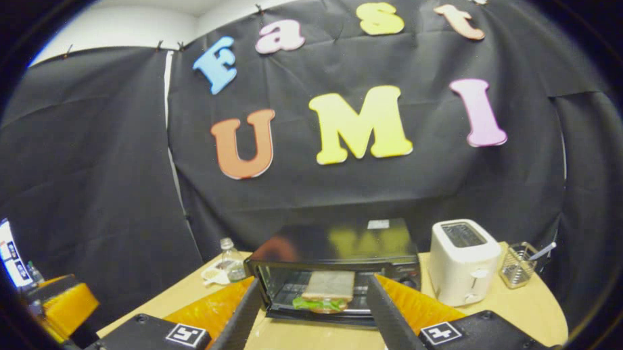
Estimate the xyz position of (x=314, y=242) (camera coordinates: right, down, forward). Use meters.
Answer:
(0.007, 0.164, 0.449)

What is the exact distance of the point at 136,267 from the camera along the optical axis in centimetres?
74.1

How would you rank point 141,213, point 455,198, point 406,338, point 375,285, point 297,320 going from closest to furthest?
point 406,338, point 375,285, point 297,320, point 455,198, point 141,213

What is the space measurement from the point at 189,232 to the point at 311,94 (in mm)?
997

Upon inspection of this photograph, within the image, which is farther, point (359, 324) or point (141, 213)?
point (141, 213)

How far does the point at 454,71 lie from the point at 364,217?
74.0 centimetres

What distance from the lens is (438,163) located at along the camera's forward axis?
65.9 centimetres

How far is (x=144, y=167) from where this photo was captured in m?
0.844

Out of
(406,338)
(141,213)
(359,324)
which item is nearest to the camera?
(406,338)

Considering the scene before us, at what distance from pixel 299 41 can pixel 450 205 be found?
94.7 centimetres

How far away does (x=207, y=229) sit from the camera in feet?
3.113

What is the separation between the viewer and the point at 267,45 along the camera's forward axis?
800 mm

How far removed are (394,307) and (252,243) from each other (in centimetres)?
89.4

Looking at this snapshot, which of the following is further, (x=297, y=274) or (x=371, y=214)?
(x=371, y=214)

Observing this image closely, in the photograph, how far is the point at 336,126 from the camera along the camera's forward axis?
77.0cm

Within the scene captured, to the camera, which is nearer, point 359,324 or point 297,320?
point 359,324

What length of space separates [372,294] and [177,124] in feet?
3.888

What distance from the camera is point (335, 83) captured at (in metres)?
0.763

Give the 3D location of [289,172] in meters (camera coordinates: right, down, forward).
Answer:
(-0.085, -0.011, 0.828)

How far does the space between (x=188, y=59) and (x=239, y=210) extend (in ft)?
3.271

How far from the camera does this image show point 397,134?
0.705 metres

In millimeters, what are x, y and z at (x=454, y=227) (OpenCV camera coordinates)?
(377, 143, 462)

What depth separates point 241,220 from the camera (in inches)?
35.03
